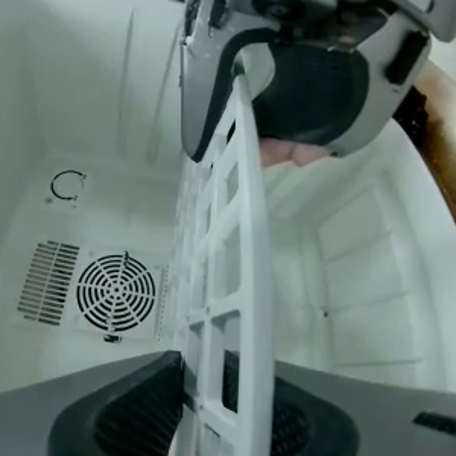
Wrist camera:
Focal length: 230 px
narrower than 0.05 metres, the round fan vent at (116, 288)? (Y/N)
N

